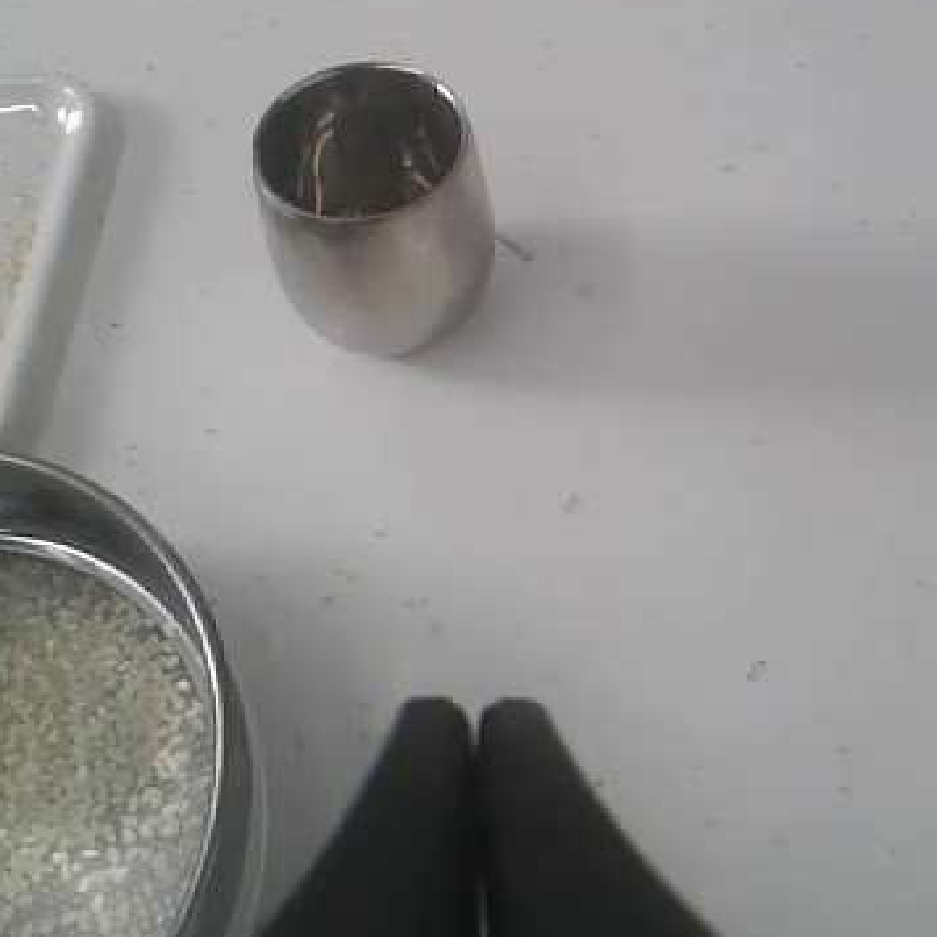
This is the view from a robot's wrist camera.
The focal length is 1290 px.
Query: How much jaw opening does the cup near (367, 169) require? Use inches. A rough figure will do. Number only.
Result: 3
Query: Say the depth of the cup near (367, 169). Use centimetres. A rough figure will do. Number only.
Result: 44
